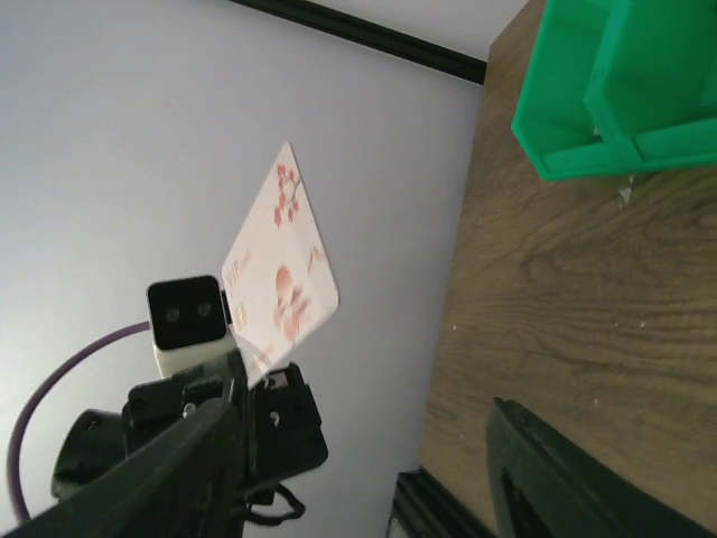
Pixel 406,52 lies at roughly 781 millimeters from the camera.
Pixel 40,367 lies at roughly 636 millimeters from the camera.
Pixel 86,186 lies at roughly 670 millimeters from the camera.
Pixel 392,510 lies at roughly 704 millimeters from the camera.
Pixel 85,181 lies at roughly 671 millimeters from the camera.
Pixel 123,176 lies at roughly 683 millimeters from the camera.
